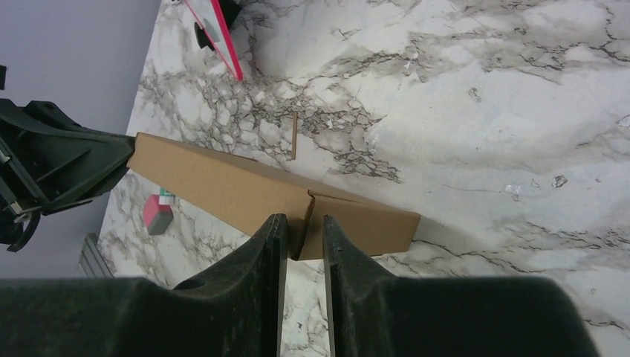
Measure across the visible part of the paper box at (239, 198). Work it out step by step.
True size ≈ 22.9 cm
Endpoints: (128, 162), (401, 251)
Apparent size = √((401 - 128)² + (251 - 162)²) = 287 px
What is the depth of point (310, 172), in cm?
31.7
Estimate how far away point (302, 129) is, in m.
0.329
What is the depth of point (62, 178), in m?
0.265
